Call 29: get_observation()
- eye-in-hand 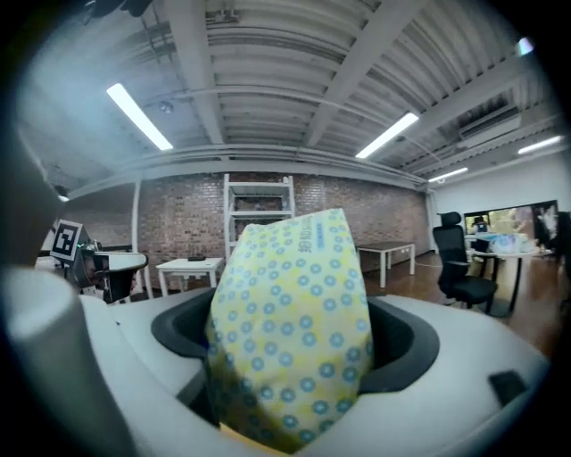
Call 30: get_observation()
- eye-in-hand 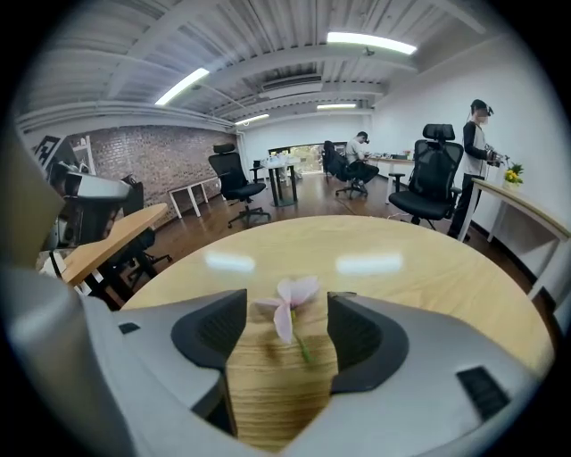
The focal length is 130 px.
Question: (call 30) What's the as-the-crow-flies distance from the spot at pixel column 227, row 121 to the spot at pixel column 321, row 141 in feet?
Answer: Approximately 11.4 feet.

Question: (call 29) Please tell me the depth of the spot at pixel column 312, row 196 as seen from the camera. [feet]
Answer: Approximately 8.8 feet.

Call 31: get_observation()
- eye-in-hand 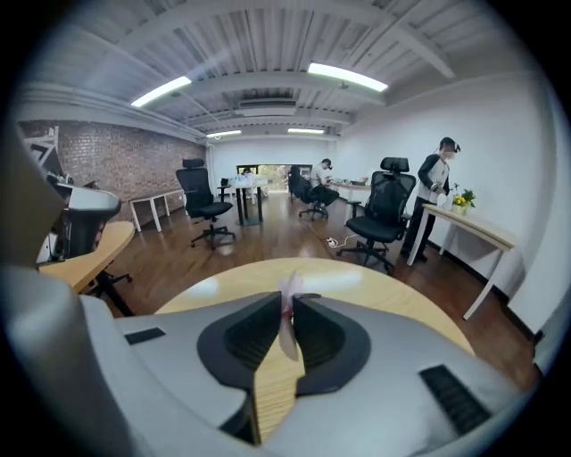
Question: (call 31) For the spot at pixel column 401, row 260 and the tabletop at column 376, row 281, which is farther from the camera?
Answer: The spot at pixel column 401, row 260.

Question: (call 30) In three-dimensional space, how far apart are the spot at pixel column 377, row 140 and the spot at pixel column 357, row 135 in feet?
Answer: Approximately 8.6 feet.

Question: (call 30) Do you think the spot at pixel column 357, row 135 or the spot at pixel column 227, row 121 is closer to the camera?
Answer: The spot at pixel column 357, row 135.

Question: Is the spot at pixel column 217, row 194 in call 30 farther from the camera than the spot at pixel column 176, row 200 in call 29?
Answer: Yes.

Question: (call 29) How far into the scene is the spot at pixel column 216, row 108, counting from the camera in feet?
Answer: Approximately 4.2 feet.

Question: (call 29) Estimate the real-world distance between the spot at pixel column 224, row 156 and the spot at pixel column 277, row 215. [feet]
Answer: Approximately 5.0 feet.

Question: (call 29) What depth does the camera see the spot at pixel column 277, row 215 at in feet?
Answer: Approximately 7.2 feet.

